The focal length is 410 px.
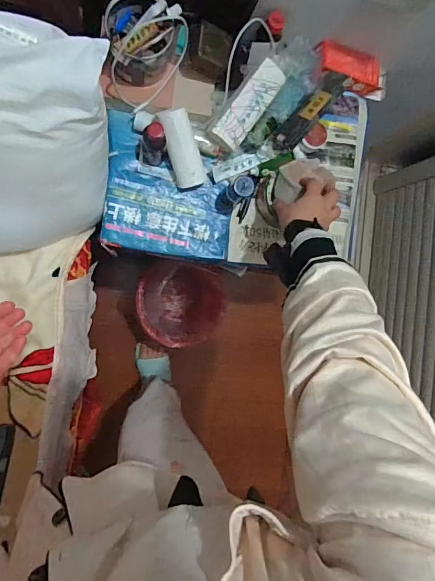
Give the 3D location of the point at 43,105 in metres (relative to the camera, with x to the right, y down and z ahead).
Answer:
(-0.218, -0.233, 0.490)

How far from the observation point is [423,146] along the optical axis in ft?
3.590

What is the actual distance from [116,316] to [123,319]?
0.025 meters

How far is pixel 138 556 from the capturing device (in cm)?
29.1

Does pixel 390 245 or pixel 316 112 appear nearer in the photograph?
pixel 316 112

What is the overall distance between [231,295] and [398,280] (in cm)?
46.9

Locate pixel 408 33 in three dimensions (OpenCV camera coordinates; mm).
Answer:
(491, -660, 998)

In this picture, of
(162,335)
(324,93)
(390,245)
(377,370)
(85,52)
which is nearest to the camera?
(377,370)

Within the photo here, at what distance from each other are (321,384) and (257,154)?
0.493 m

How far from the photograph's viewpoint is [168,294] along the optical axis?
4.123 feet

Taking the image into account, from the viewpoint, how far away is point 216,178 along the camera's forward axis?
0.706 m

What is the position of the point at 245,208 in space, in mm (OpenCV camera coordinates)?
(51, -150, 731)

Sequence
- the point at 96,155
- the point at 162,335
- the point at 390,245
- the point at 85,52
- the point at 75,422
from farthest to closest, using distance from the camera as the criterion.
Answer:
1. the point at 390,245
2. the point at 162,335
3. the point at 75,422
4. the point at 96,155
5. the point at 85,52

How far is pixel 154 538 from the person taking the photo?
1.025ft

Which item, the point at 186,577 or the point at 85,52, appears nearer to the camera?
the point at 186,577

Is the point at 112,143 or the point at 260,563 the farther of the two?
the point at 112,143

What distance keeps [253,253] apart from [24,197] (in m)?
0.393

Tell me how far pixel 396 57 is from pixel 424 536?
3.918 ft

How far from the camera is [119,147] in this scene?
2.224 ft

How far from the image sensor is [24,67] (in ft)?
1.519

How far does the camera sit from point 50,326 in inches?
29.30

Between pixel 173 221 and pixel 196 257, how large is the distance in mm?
76

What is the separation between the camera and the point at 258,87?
2.124 feet
